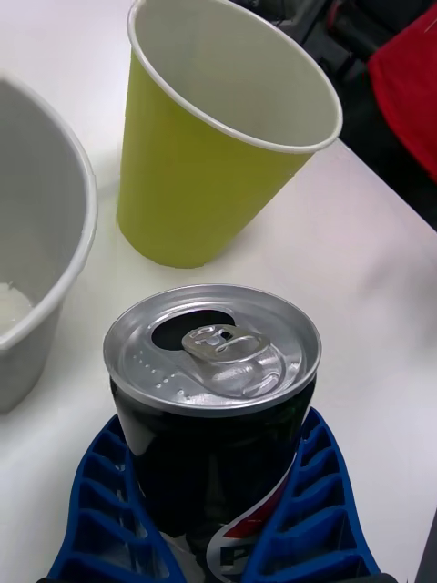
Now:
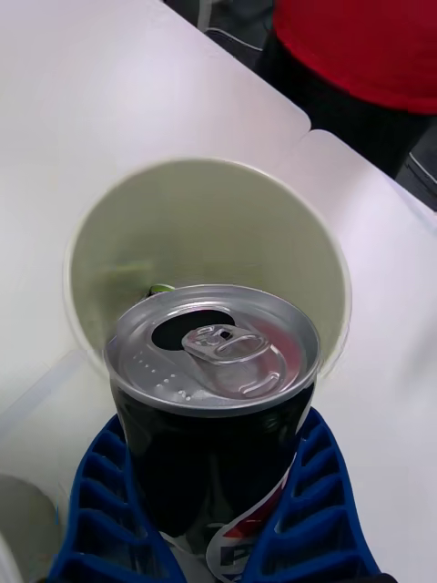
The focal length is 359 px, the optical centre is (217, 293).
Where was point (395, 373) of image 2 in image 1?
[352, 287]
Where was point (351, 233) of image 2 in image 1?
[321, 181]
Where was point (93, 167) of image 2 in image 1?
[107, 75]
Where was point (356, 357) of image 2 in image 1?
[321, 267]
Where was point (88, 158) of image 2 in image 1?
[104, 67]
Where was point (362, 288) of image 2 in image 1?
[328, 221]
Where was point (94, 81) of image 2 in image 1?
[114, 17]
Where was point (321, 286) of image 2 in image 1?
[316, 122]
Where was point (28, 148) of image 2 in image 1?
[50, 44]
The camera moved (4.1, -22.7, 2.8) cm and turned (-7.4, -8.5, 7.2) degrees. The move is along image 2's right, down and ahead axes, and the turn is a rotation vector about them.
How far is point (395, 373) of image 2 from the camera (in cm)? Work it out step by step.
Same point in image 1: (352, 287)
Lens distortion: small
With the camera's turn undone = (352, 287) rotated by (7.4, 8.5, -7.2) degrees = (414, 216)
Disparity in y = 216 − 373 = -157 px
Pixels from centre = 216 − 293 = -77 px
Depth = (focal length × move down − pixels from centre × move ahead) ÷ disparity = (359 × (-22.7) − (-77) × 2.8) ÷ (-157) = (-8149.3 − (-215.6)) ÷ (-157) = -7933.7 ÷ (-157) = 50.5 cm
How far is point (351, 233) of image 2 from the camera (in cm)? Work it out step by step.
Same point in image 1: (321, 181)
Lens distortion: small
With the camera's turn undone = (321, 181) rotated by (7.4, 8.5, -7.2) degrees = (369, 102)
Disparity in y = 102 − 233 = -131 px
Pixels from centre = 102 − 293 = -191 px
Depth = (focal length × move down − pixels from centre × move ahead) ÷ disparity = (359 × (-22.7) − (-191) × 2.8) ÷ (-131) = (-8149.3 − (-534.8)) ÷ (-131) = -7614.5 ÷ (-131) = 58.1 cm
